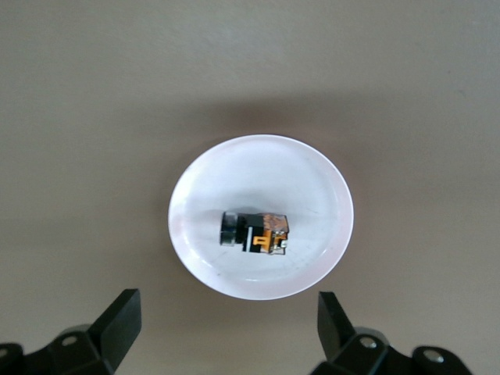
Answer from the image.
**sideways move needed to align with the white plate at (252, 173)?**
For the white plate at (252, 173): 1.3 cm right.

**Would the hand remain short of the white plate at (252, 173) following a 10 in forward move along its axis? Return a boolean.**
False

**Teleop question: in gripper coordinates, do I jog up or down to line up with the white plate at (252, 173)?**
It's up in the gripper's frame.

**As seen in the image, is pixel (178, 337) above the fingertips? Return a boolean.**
False.

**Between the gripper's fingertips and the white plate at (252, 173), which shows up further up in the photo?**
In the photo, the white plate at (252, 173) appears further up.

